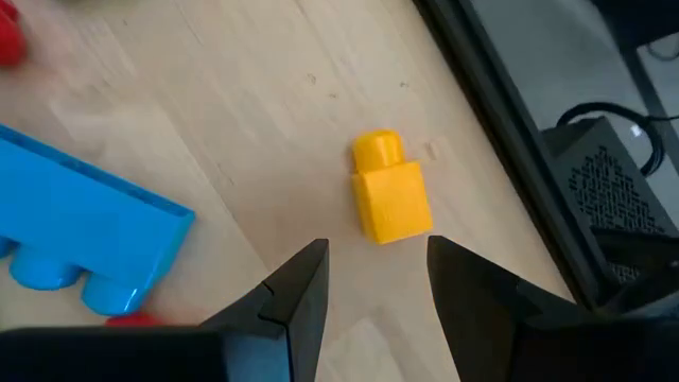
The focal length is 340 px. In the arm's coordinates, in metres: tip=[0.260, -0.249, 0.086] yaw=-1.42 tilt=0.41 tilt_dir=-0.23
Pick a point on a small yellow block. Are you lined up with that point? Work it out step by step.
Small yellow block: at (390, 196)
Spot straight below the gripper: (333, 227)
Gap right in the image ≈ 0.026 m
Gap up in the image ≈ 0.018 m
Image right, in the arm's axes = (cos(yaw), sin(yaw)) = (cos(-1.42), sin(-1.42)) = (0.150, -0.989)
Image up, in the arm's axes = (-sin(yaw), cos(yaw)) = (0.989, 0.150)
Move = gap right · image right + gap up · image up = 0.026 · (0.150, -0.989) + 0.018 · (0.989, 0.150) = (0.022, -0.023) m
Goal = tip + move = (0.260, -0.249) + (0.022, -0.023) = (0.282, -0.272) m
Length of the move = √(0.022² + (-0.023)²) = 0.032 m
Lined up (within 0.02 m)? 0.032 ≥ 0.02, so no
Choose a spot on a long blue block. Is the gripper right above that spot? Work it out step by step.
Long blue block: at (73, 229)
Spot straight below the gripper: (333, 227)
Gap right in the image ≈ -0.121 m
Gap up in the image ≈ 0.002 m
Image right, in the arm's axes = (cos(yaw), sin(yaw)) = (cos(-1.42), sin(-1.42)) = (0.150, -0.989)
Image up, in the arm's axes = (-sin(yaw), cos(yaw)) = (0.989, 0.150)
Move = gap right · image right + gap up · image up = -0.121 · (0.150, -0.989) + 0.002 · (0.989, 0.150) = (-0.016, 0.120) m
Goal = tip + move = (0.260, -0.249) + (-0.016, 0.120) = (0.244, -0.129) m
Length of the move = √((-0.016)² + 0.120²) = 0.121 m
Lined up (within 0.02 m)? 0.121 ≥ 0.02, so no
